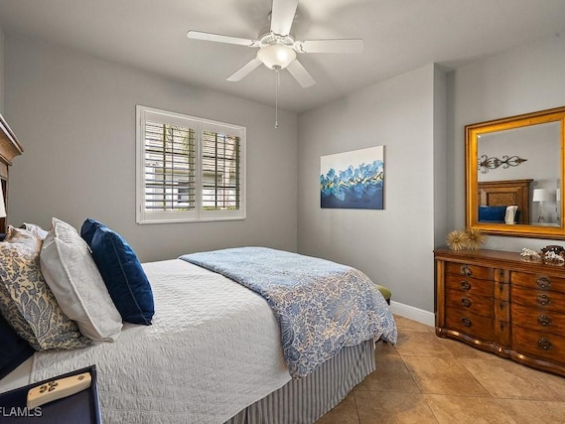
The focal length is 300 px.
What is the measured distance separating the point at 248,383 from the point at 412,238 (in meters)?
2.37

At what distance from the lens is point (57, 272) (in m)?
1.08

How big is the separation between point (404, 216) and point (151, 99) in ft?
9.82

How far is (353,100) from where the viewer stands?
12.2ft

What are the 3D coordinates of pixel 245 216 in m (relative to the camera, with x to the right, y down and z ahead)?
(-0.49, 0.07, 3.98)

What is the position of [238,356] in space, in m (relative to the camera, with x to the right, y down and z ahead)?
(-0.20, 0.66, 1.36)

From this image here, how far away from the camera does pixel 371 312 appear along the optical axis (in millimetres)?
1977

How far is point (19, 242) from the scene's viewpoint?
1.22 m

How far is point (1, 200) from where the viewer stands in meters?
0.77

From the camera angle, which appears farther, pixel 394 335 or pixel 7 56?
pixel 7 56

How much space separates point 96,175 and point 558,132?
4123 mm

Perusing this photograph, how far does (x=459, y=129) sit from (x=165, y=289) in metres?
3.09

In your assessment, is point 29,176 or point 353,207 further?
point 353,207

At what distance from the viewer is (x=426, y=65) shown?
9.62 feet

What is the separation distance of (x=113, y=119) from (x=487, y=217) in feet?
12.4

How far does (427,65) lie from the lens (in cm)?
293

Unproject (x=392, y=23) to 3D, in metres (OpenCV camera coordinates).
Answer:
(0.85, -1.45, 2.26)

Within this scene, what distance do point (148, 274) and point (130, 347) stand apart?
39.1 inches

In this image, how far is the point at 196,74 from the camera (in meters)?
3.20

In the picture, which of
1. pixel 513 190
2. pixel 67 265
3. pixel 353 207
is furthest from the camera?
pixel 353 207

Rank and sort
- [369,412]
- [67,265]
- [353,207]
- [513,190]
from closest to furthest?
1. [67,265]
2. [369,412]
3. [513,190]
4. [353,207]

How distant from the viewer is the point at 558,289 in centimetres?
205

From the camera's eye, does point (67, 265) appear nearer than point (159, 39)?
Yes
